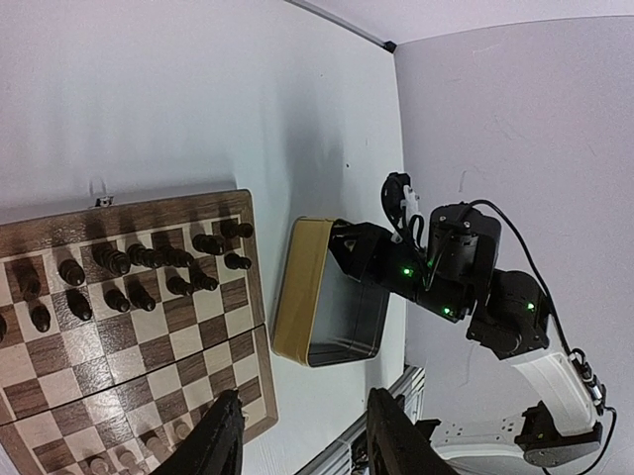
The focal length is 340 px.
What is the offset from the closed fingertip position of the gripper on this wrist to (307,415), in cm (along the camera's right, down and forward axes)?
(0.0, 22.5, 36.7)

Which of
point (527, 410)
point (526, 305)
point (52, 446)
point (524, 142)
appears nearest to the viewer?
point (52, 446)

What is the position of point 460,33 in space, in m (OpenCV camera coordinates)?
(0.304, -0.396, 0.545)

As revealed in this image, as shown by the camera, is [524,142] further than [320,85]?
Yes

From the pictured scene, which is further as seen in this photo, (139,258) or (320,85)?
(320,85)

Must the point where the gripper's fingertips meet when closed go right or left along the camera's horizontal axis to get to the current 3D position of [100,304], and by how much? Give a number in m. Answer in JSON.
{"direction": "left", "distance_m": 0.160}

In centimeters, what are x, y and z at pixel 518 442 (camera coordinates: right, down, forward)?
(29.6, 29.6, 34.5)

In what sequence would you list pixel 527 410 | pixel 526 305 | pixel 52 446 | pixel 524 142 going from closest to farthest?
pixel 52 446 → pixel 526 305 → pixel 527 410 → pixel 524 142

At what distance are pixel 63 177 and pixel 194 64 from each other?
0.556 feet

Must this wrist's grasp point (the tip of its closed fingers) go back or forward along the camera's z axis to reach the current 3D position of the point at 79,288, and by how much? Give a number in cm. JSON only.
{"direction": "forward", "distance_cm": 11.9}

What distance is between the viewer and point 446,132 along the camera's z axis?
613 millimetres

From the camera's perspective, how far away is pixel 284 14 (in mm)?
386

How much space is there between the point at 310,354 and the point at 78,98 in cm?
40.0

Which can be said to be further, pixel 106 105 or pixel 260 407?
pixel 260 407

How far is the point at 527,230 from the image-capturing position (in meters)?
0.55

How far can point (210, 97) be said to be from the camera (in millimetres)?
318

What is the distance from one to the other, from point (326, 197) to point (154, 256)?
0.29 m

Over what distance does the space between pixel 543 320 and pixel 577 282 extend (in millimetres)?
345

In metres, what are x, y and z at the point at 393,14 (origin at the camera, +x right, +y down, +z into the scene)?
(0.150, -0.379, 0.491)

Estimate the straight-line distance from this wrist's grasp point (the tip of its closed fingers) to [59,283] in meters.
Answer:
0.21

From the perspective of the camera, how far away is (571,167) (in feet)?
1.54

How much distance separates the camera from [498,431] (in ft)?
1.30

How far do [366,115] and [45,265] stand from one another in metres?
0.50

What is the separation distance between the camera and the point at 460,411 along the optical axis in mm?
686

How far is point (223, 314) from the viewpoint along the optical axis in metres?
0.32

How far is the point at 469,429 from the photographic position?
0.46 m

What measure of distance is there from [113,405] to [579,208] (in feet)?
2.37
